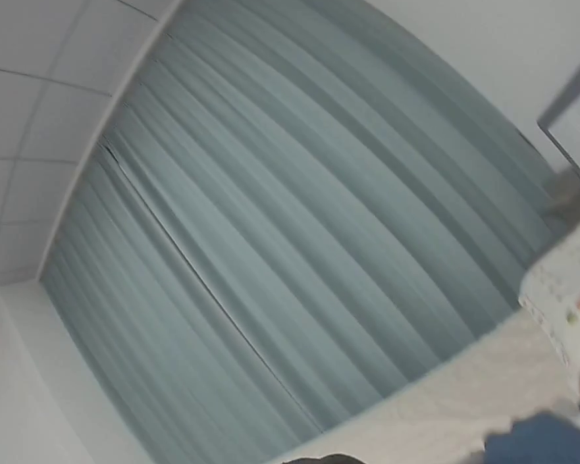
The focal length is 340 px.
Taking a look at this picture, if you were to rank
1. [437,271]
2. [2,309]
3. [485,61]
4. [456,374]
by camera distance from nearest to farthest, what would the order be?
[456,374], [485,61], [437,271], [2,309]

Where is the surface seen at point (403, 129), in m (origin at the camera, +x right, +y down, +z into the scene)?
(0.509, -0.473, 1.527)

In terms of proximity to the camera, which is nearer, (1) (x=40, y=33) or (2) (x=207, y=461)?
(1) (x=40, y=33)

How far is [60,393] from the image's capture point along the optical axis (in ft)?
7.42

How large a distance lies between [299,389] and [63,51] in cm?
242.3

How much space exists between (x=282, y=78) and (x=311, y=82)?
164 mm

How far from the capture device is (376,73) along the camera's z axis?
157.1cm

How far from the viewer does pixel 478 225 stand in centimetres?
139.4

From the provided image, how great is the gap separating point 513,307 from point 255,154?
1.46 m

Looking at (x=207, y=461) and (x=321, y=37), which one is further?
(x=207, y=461)

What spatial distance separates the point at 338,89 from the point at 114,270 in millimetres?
1946

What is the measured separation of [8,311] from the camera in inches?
96.15

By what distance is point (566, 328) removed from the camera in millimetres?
552

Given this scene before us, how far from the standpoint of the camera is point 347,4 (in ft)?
5.30

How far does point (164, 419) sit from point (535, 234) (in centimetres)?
264.5

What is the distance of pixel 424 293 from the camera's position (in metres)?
1.48

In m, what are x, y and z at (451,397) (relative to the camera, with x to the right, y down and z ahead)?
(0.470, 0.452, 0.838)

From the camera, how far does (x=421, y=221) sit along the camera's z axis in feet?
4.90

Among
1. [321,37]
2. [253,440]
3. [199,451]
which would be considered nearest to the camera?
[321,37]

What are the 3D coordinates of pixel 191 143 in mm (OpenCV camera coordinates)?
(-577, -542, 2016)

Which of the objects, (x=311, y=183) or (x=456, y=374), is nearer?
(x=456, y=374)

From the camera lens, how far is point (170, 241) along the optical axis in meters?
2.10

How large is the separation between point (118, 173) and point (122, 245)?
0.52 metres
